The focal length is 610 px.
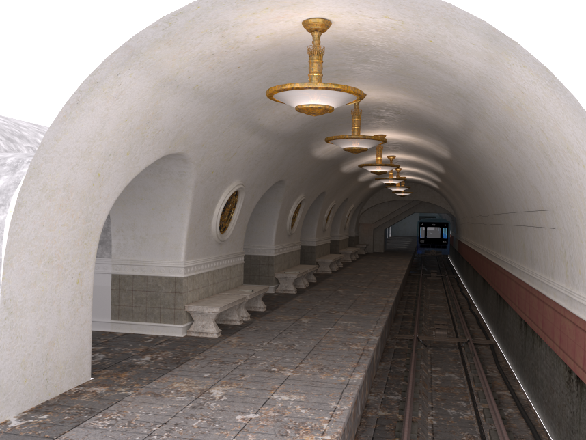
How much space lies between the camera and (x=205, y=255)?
35.7 ft

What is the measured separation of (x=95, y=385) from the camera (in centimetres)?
702

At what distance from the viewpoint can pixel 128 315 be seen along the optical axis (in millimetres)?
10140

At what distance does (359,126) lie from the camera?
9.76 meters

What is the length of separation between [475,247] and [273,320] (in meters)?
12.0

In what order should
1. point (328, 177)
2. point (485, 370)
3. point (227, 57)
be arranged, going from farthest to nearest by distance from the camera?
point (328, 177) → point (485, 370) → point (227, 57)

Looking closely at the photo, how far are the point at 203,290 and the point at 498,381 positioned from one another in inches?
229

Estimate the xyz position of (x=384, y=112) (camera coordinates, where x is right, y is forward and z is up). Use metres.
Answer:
(1.71, 11.33, 2.01)

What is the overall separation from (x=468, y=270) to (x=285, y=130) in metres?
17.0

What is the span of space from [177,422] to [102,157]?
2.94 m

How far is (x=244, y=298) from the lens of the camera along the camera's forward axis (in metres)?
11.2

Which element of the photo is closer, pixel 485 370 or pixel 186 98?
pixel 186 98

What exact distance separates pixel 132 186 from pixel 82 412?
4423 millimetres

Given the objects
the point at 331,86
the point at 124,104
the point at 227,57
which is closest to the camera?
the point at 331,86

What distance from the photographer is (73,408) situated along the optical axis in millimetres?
6172

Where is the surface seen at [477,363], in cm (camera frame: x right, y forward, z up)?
(378, 1236, -294)

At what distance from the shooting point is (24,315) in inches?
238

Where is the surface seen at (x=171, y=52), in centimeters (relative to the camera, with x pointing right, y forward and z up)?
(-121, 606, 166)

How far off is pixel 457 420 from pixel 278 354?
3134 millimetres

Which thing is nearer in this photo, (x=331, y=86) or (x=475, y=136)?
(x=331, y=86)

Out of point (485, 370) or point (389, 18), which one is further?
point (485, 370)

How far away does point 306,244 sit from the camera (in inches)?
855

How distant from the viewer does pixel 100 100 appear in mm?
5938
